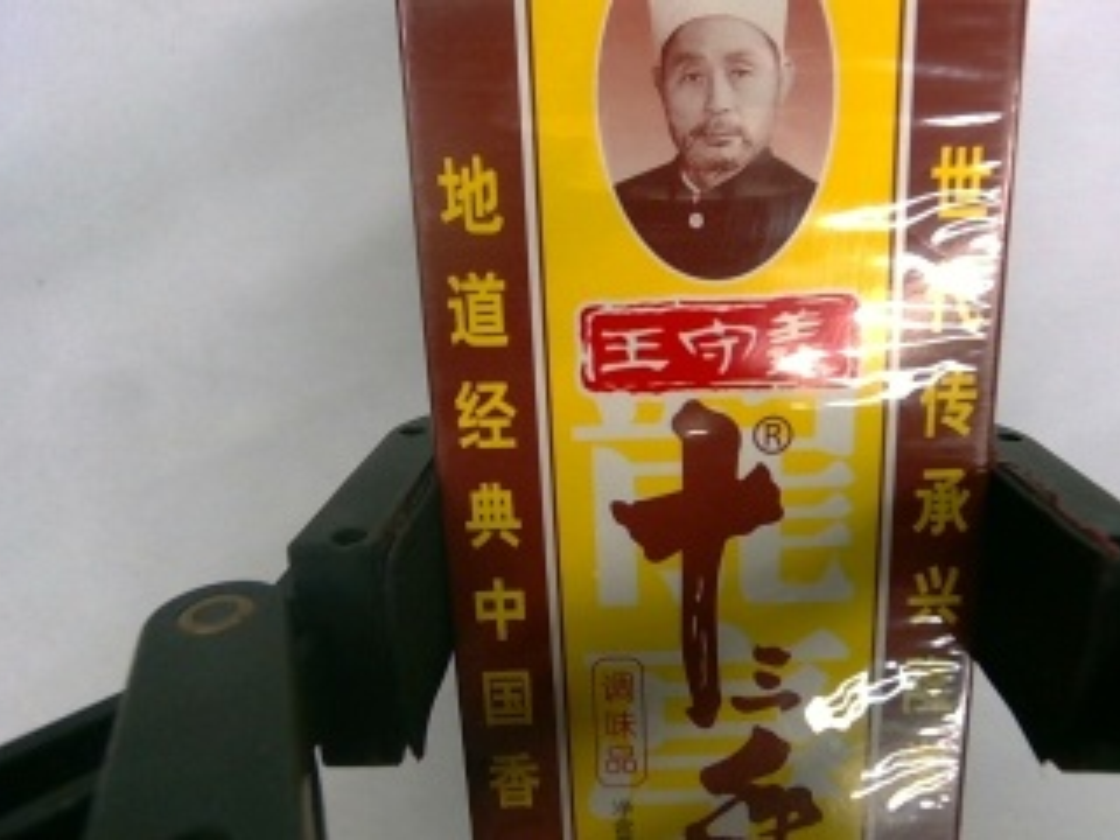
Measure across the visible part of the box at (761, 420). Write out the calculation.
Real size ≈ 5.6 cm
Edges: (435, 420), (992, 420)
Apparent size = 992 − 435 = 557 px
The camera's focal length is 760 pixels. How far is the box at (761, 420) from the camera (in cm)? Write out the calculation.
Distance = focal length × real size / apparent size = 760 × 5.6 / 557 = 7.6 cm
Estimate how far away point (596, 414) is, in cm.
7.7
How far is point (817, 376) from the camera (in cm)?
7.6
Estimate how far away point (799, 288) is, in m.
0.074
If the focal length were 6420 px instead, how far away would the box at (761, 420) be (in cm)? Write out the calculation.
Distance = focal length × real size / apparent size = 6420 × 5.6 / 557 = 64.5 cm
